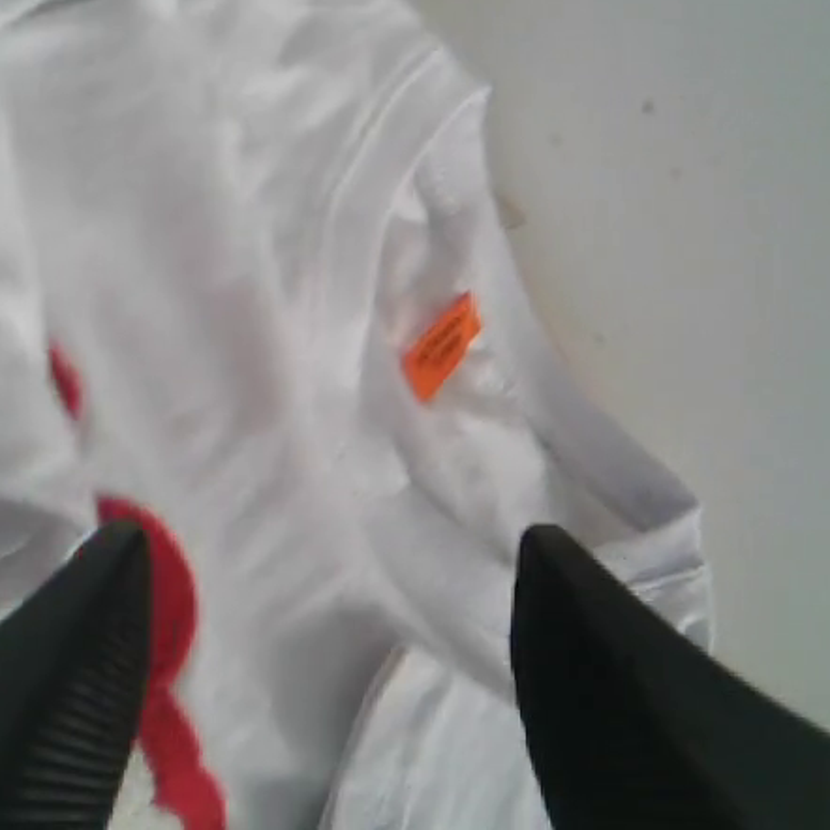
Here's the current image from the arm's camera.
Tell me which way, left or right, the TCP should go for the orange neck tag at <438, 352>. Right
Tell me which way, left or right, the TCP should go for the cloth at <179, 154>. Left
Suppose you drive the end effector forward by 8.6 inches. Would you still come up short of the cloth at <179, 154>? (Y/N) N
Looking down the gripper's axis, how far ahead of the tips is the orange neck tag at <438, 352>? Roughly 6.0 inches
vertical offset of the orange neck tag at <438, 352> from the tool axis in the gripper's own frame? 1.1 inches down
